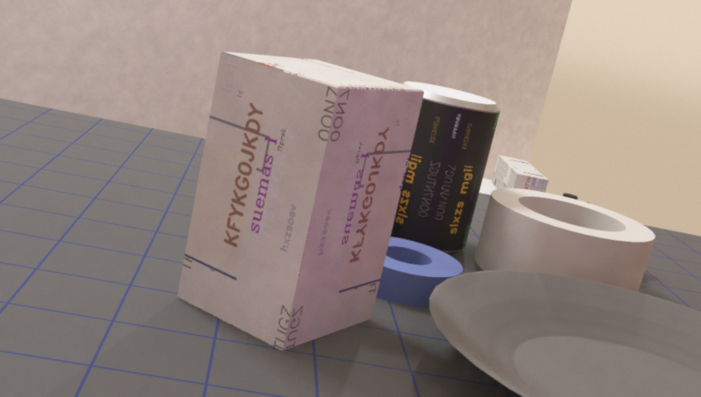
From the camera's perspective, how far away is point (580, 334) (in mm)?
504

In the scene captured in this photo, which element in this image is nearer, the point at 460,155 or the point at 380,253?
the point at 380,253

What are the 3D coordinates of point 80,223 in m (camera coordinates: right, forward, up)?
(-0.159, 0.519, -0.015)

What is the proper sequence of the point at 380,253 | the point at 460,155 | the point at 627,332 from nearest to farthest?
1. the point at 380,253
2. the point at 627,332
3. the point at 460,155

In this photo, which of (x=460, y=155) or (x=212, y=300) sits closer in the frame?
(x=212, y=300)

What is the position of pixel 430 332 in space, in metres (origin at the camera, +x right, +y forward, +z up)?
(0.043, 0.470, -0.072)

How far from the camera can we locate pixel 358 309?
454 mm

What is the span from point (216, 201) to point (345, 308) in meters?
0.084

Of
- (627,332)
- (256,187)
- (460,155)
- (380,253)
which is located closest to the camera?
(256,187)

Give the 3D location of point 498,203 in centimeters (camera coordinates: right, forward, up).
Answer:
(10.0, 59.8, -0.4)

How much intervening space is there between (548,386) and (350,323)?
0.103 m

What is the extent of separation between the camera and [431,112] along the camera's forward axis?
23.16 inches

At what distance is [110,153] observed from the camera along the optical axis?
0.698m

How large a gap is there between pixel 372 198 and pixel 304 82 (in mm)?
74

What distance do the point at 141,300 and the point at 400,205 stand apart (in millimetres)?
228

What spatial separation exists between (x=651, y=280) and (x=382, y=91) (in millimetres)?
365

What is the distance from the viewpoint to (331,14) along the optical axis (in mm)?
4694

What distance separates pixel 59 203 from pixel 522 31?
541.1 centimetres

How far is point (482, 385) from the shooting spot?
41.9cm

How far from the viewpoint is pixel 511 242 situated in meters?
0.583

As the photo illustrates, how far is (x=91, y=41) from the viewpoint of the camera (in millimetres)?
3918

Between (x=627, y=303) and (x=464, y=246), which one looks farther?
(x=464, y=246)

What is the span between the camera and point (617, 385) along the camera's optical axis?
44.3cm
